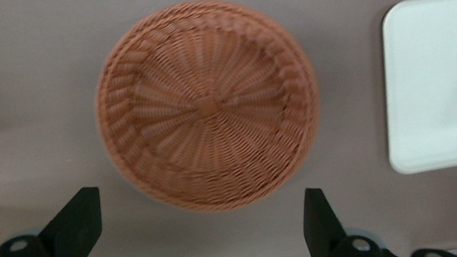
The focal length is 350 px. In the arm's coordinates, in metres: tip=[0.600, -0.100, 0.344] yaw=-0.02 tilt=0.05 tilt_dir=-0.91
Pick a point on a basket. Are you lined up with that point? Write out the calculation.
Basket: pixel (206, 105)
Where the gripper would land: (213, 71)
Error right in the image ~ -0.010 m
Error up in the image ~ -0.051 m
Image right, in the arm's axes = (cos(yaw), sin(yaw)) = (cos(-0.02), sin(-0.02)) = (1.000, -0.020)
Image up, in the arm's axes = (-sin(yaw), cos(yaw)) = (0.020, 1.000)
Move = error right * image right + error up * image up = -0.010 * (1.000, -0.020) + (-0.051) * (0.020, 1.000) = (-0.011, -0.051) m
Target = tip + move = (0.600, -0.100) + (-0.011, -0.051) = (0.589, -0.151) m
Distance to move = sqrt((-0.011)**2 + (-0.051)**2) = 0.052 m
Lined up (within 0.02 m)? 0.052 >= 0.02, so no
